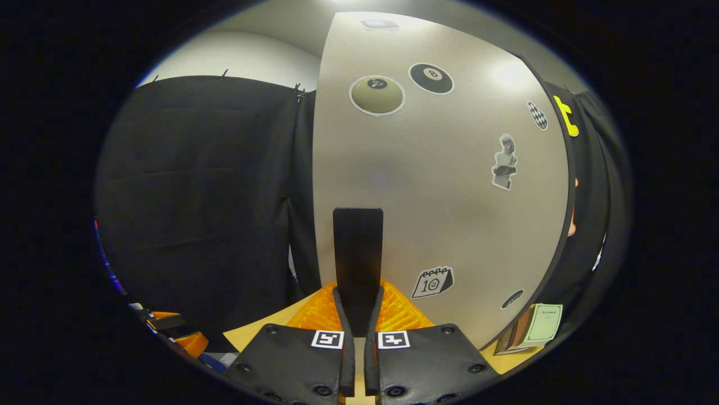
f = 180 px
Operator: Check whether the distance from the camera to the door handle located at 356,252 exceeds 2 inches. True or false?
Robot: True.
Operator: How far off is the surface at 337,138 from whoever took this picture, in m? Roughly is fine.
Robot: Approximately 0.14 meters.
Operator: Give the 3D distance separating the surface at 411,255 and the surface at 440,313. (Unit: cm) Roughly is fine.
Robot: Approximately 10 centimeters.
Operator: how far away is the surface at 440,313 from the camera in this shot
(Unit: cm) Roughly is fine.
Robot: Approximately 15 centimeters.
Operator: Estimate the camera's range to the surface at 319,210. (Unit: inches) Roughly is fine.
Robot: Approximately 6 inches.
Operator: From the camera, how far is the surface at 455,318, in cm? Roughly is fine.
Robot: Approximately 15 centimeters.
